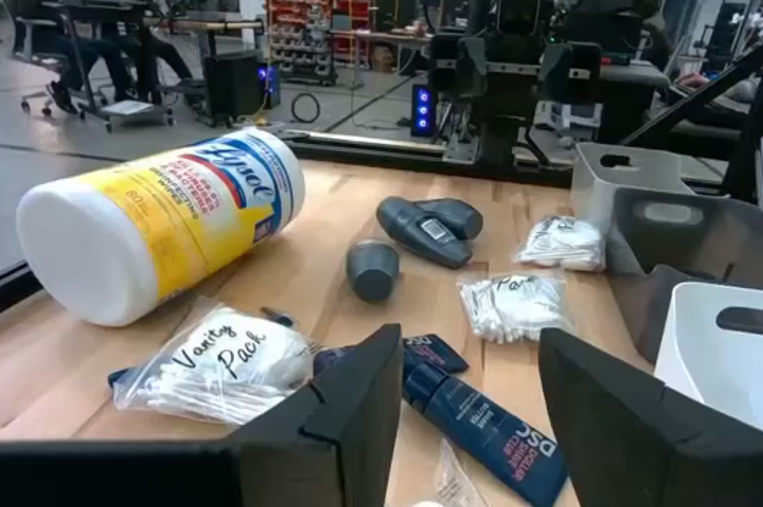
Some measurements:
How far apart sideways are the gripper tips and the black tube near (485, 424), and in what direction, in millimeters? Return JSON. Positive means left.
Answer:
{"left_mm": -21}
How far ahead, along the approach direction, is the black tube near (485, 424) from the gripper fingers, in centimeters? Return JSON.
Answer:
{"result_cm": 12}
